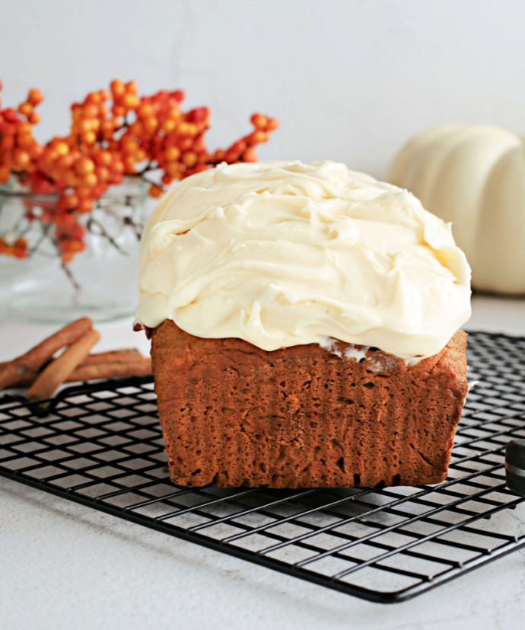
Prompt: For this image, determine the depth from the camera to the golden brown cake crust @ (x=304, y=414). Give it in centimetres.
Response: About 46.1cm

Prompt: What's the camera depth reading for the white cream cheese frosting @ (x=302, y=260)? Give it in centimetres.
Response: About 45.1cm

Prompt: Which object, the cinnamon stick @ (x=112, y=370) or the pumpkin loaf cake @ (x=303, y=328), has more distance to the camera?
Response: The cinnamon stick

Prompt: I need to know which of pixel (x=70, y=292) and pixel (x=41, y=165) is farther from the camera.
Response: Pixel (x=70, y=292)

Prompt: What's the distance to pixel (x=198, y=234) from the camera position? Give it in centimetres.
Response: About 47.1cm

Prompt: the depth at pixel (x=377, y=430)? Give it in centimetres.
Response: About 46.2cm

